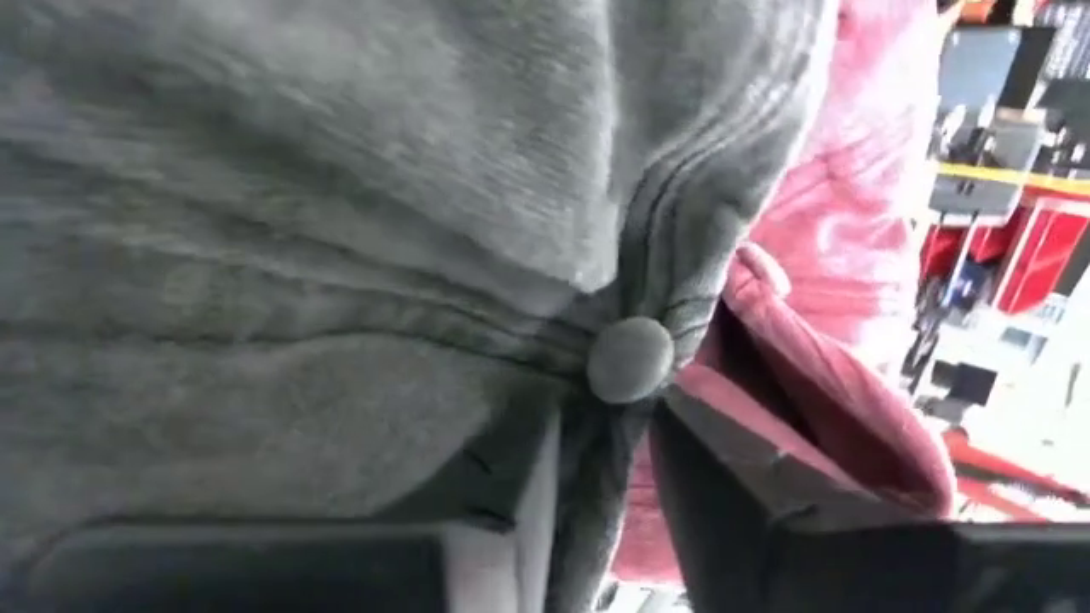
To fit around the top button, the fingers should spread 1.5 centimetres.
